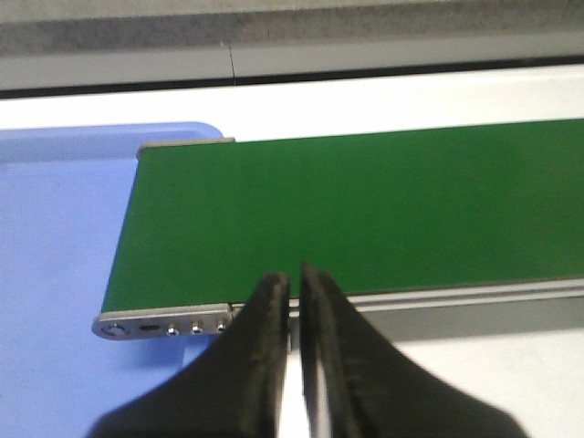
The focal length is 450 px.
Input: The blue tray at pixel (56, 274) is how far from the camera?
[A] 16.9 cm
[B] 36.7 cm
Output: B
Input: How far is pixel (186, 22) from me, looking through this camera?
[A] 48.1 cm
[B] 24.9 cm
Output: A
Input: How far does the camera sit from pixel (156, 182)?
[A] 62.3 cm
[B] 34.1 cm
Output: B
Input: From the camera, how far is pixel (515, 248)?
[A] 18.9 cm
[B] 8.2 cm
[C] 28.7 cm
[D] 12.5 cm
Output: C
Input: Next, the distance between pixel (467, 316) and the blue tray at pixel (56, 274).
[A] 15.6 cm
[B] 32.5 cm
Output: B
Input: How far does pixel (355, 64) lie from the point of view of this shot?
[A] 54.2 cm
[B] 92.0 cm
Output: A
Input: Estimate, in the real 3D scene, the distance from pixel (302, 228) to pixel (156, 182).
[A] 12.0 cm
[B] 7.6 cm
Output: A
